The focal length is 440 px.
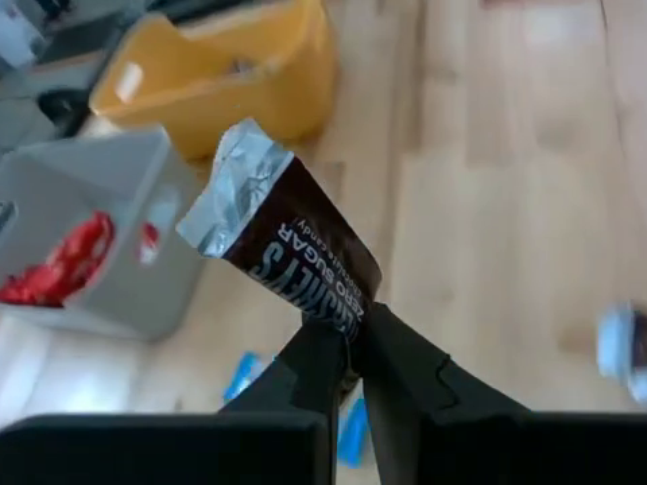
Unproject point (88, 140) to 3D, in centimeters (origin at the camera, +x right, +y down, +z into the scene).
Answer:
(-18.6, -8.0, 33.7)

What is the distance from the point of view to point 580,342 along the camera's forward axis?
0.214 meters

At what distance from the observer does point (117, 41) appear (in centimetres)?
59.0

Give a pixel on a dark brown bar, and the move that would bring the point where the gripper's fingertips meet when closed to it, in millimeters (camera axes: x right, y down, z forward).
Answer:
(303, 264), offset (-10, -16, -26)

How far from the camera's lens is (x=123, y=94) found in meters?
0.399

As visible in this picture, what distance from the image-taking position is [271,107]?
324 millimetres

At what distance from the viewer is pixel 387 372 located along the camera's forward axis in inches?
2.87

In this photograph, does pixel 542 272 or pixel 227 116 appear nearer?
pixel 542 272

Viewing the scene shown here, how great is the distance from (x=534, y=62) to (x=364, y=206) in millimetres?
163

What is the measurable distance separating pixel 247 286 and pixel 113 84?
9.49 inches

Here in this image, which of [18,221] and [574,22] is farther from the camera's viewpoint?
[18,221]

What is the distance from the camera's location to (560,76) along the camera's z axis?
304 mm

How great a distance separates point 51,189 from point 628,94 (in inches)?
18.03

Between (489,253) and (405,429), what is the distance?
20.8 cm

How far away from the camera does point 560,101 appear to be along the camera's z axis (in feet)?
0.964

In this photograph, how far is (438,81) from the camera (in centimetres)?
34.4

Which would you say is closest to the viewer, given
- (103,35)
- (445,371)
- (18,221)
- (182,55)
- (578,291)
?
(445,371)

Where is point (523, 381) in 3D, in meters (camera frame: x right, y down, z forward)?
(0.097, 0.068, 0.213)
